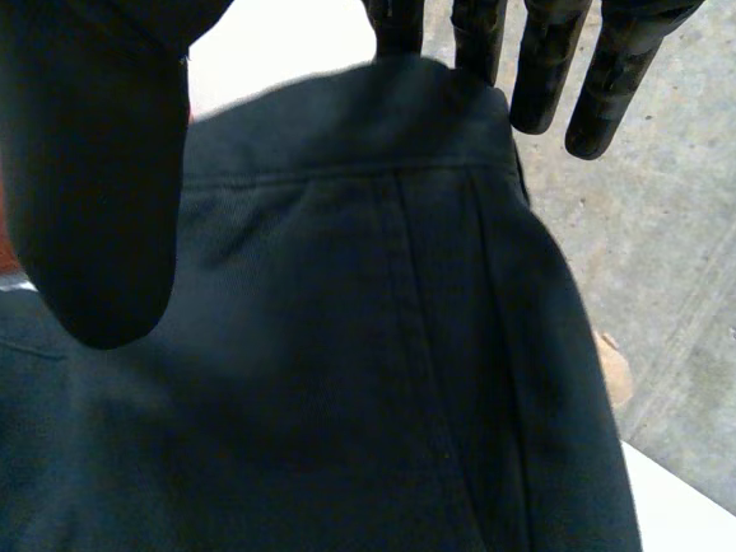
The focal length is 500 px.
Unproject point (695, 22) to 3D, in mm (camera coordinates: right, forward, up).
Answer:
(339, 505, 263)

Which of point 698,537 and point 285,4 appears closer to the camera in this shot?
point 698,537

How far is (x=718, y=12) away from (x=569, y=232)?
261mm

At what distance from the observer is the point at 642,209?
20.68 inches

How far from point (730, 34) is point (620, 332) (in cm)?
31.7

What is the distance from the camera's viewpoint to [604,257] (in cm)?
54.7

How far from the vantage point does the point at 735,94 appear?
47.7 cm

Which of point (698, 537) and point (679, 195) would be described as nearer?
point (698, 537)

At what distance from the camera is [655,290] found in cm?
51.1

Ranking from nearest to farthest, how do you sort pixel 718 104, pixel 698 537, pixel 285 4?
pixel 698 537, pixel 718 104, pixel 285 4

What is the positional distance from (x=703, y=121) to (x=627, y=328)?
0.224 metres

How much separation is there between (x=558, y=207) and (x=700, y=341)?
206 millimetres

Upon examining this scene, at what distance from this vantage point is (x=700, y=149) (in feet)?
1.619

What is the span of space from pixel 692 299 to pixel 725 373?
0.245ft

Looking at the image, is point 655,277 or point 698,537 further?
point 655,277

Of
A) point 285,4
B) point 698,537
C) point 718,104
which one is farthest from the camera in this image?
point 285,4

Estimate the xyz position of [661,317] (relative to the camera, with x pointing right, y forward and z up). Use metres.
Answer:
(0.301, 0.506, -0.042)

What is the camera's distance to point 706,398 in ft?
1.556

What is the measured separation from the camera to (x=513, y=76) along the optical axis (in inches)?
25.23

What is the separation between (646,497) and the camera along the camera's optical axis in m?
0.406

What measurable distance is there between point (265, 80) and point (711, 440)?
71.0 centimetres

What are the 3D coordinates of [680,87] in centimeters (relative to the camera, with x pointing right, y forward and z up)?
(32.6, 50.9, 19.7)

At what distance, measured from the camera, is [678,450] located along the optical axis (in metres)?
0.486
